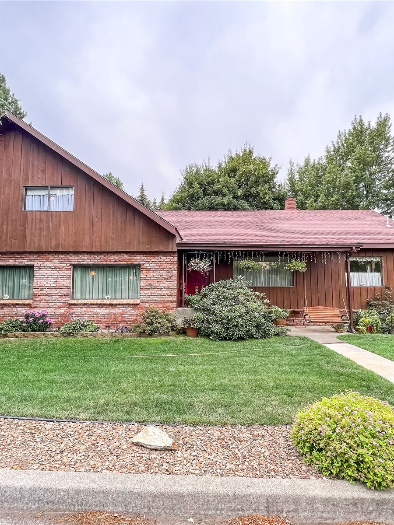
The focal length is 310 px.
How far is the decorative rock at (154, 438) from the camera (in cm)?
268.2
